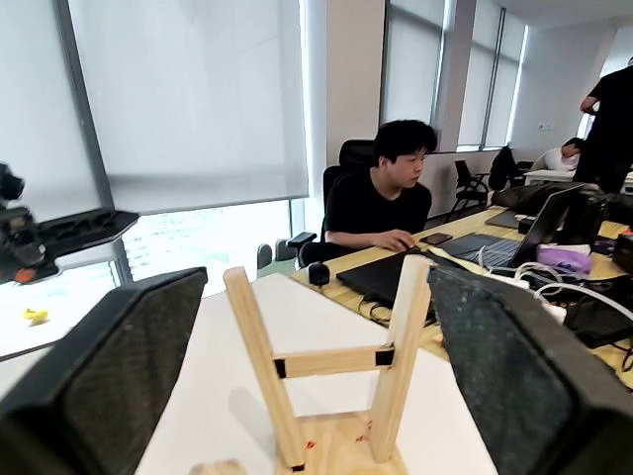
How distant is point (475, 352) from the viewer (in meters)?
0.072

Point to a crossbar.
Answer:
[332,361]

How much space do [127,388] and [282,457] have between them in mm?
322

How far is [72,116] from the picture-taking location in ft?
3.830

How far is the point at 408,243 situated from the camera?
101.2cm

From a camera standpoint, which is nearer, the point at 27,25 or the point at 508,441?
the point at 508,441

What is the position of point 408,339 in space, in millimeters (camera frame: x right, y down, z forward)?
(85, 77, 274)

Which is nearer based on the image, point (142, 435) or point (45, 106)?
point (142, 435)

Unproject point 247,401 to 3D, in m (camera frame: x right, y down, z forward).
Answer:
(-0.094, 0.202, 0.416)

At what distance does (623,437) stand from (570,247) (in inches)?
43.03

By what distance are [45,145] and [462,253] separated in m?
1.568

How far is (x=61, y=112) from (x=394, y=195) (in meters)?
1.340

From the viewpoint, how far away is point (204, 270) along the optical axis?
96 millimetres

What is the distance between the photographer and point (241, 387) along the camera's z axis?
0.441 metres

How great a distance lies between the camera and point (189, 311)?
87 millimetres

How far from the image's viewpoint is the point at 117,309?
6.3cm

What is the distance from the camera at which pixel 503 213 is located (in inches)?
61.91
